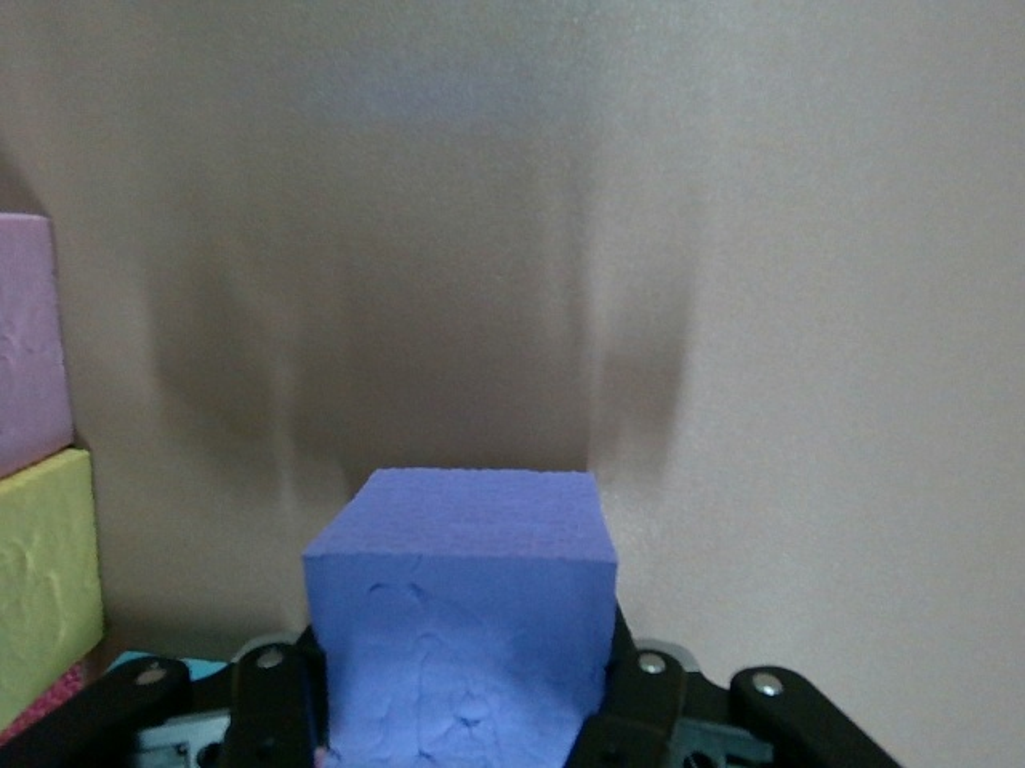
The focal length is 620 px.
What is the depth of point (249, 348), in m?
0.169
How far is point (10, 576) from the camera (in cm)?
15.4
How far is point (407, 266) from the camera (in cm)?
16.3
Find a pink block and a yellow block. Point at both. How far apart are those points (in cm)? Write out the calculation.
Pink block: at (31, 344), depth ~ 15.9 cm
Yellow block: at (48, 583), depth ~ 16.7 cm
Gap in the image plane ~ 6.4 cm
Depth gap = 16.7 - 15.9 = 0.8 cm
Distance = sqrt(gap in the image plane**2 + depth gap**2) = sqrt(6.4**2 + 0.8**2) = 6.4 cm
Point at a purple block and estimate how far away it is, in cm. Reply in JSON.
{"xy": [460, 616], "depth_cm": 11.4}
